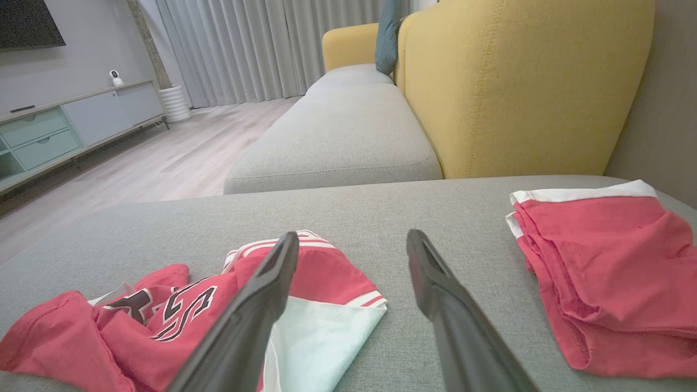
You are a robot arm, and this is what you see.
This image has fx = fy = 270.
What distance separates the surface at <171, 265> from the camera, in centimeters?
29.9 centimeters
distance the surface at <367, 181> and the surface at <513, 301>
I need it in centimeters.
44.0 centimeters
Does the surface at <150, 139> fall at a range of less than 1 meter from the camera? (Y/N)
N
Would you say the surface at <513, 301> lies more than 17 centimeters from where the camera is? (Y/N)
Y
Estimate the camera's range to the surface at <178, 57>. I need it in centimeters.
339.6 centimeters
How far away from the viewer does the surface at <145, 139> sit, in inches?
102.5 inches
